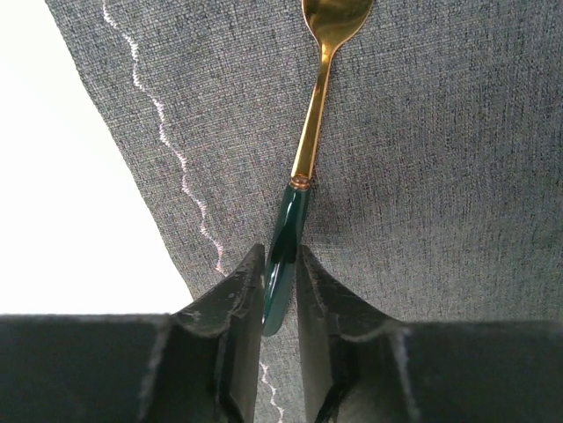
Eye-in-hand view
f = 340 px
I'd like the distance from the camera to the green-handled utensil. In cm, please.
11.8
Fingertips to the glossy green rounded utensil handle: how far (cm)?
0.3
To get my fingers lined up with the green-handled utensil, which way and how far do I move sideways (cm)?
1.9 to the right
